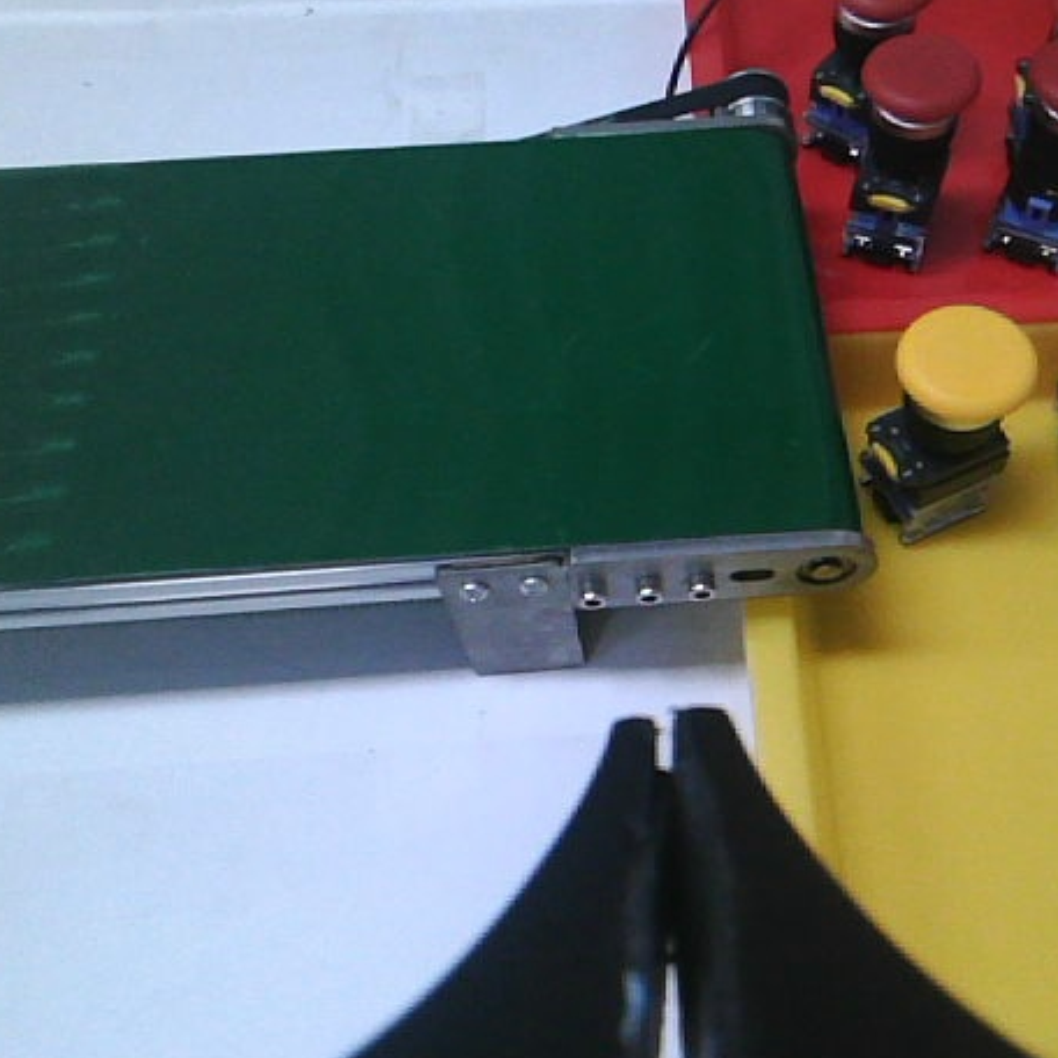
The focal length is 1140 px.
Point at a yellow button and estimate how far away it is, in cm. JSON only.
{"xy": [964, 360], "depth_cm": 30.9}
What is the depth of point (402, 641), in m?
0.356
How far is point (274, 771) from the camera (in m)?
0.335
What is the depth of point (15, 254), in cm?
34.1
